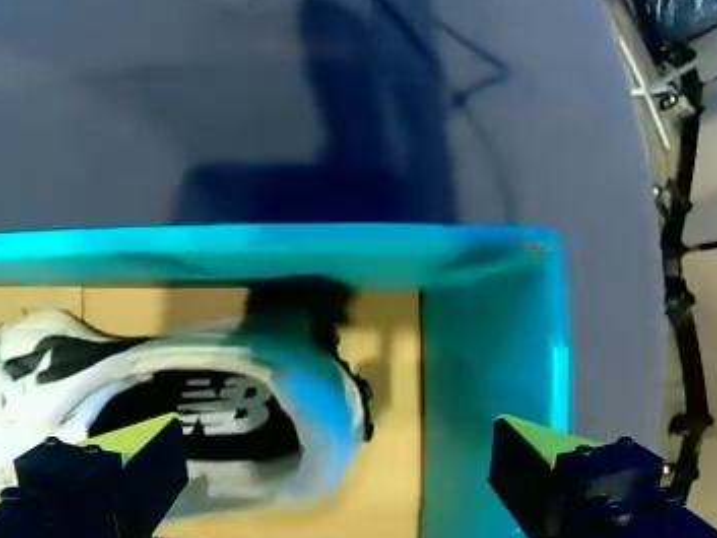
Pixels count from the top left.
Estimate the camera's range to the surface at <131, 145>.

9.7 in.

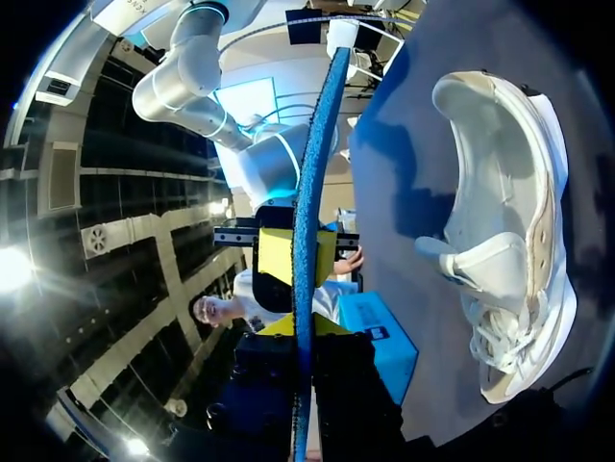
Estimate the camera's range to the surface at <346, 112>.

72.1 in.

